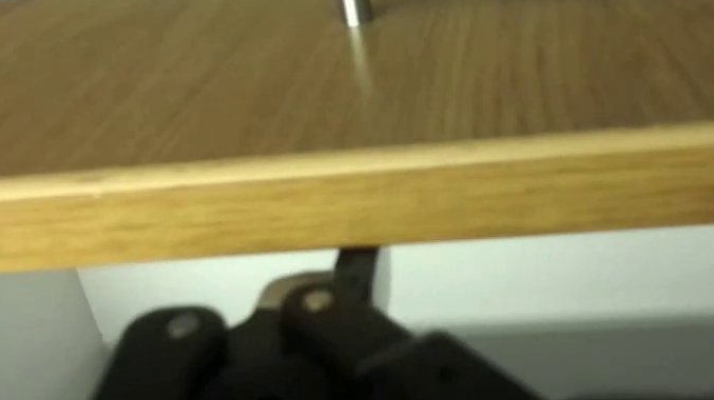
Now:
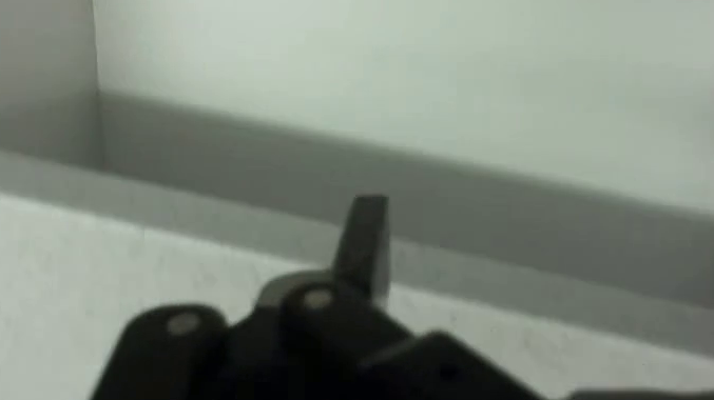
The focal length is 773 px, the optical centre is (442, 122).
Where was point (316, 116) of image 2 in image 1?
[438, 301]
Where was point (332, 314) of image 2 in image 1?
on the gripper
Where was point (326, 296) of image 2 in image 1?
on the gripper
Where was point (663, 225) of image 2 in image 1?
out of view
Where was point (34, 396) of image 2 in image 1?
out of view
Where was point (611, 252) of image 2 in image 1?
out of view
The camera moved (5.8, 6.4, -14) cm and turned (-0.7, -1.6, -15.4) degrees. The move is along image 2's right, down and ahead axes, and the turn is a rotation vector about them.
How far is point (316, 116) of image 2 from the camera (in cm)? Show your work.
Match in image 1: (438, 301)
Lens distortion: small
With the camera's turn undone = (438, 301) rotated by (0.7, 1.6, 15.4) degrees = (413, 287)
Shift in y = 287 - 116 = 171 px
Pixels from centre = 287 - 122 = 165 px
Depth = (focal length · move down - pixels from centre · move ahead) / shift = (773 · 6.4 - 165 · (-14)) / 171 = (4947.2 - (-2310)) / 171 = 7257.2 / 171 = 42.4 cm
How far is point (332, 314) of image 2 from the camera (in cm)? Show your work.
Match in image 1: it moves with the camera, so can't triangulate
Estimated depth ≈ 11.2 cm
